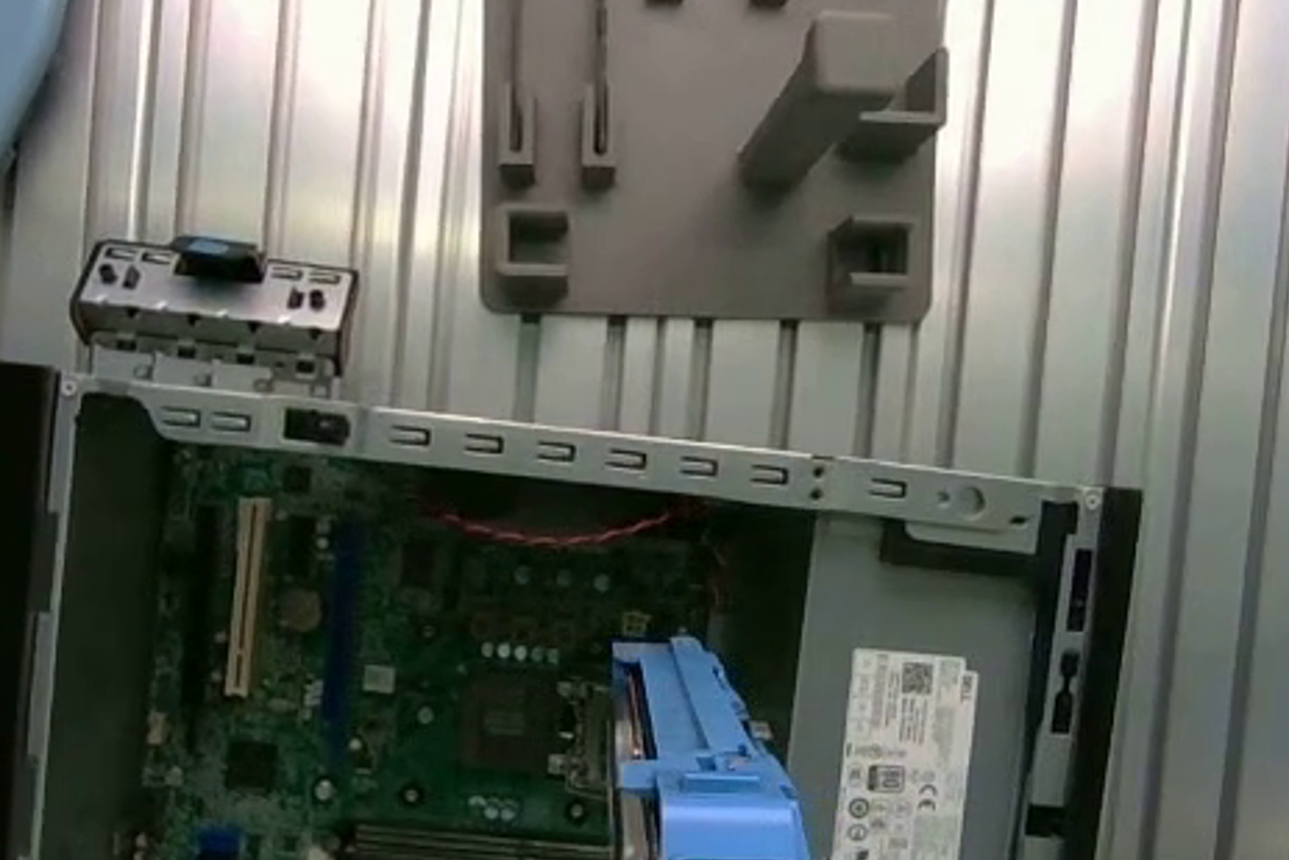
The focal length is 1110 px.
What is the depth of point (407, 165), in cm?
49.5
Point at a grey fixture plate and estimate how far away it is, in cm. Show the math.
Pixel: (708, 57)
Edge pixels: (485, 66), (947, 77)
Size in pixels = √((947 − 485)² + (77 − 66)²) = 462 px
True size ≈ 20.1 cm
Depth = focal length × true size ÷ size in pixels = 1110 × 20.1 ÷ 462 = 48.3 cm
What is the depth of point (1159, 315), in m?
0.520
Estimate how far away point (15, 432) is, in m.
0.323
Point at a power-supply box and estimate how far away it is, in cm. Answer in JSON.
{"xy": [931, 763], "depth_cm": 36.0}
